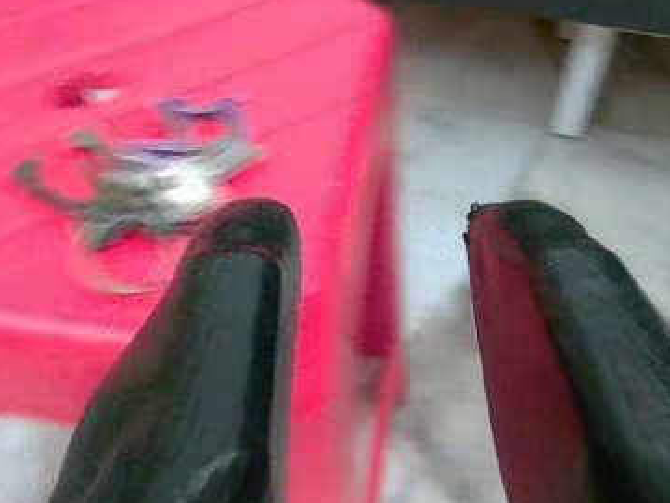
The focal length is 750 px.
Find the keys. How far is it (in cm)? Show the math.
Pixel: (141, 180)
Edge pixels: (58, 209), (250, 138)
Apparent span = √((250 - 58)² + (209 - 138)²) = 205 px
Physical span ≈ 8.0 cm
Distance = focal length × physical span / apparent span = 750 × 8.0 / 205 = 29.3 cm
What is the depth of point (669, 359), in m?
0.063
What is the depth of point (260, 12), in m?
0.400
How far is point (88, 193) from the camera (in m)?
0.286
